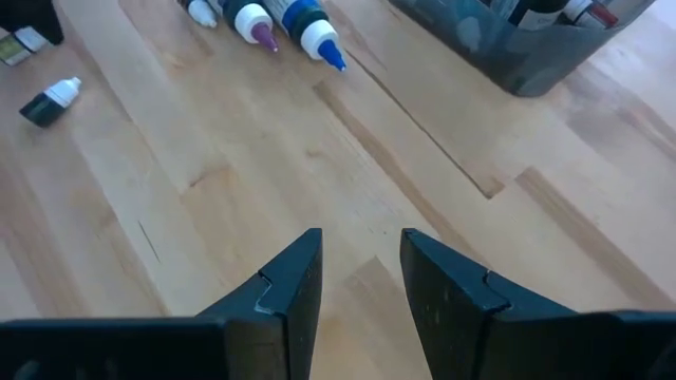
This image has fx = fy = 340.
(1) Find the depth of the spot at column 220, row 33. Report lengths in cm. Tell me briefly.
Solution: The spot at column 220, row 33 lies at roughly 30 centimeters from the camera.
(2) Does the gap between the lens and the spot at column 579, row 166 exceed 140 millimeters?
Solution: yes
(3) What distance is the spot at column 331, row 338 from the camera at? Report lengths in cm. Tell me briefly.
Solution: The spot at column 331, row 338 has a depth from the camera of 22 centimeters.
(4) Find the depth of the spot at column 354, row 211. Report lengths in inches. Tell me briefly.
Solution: The spot at column 354, row 211 is at a depth of 10 inches.
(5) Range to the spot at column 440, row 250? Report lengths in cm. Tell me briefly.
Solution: Along the camera's viewing axis, the spot at column 440, row 250 is 9 centimeters out.
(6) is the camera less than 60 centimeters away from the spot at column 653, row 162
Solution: yes
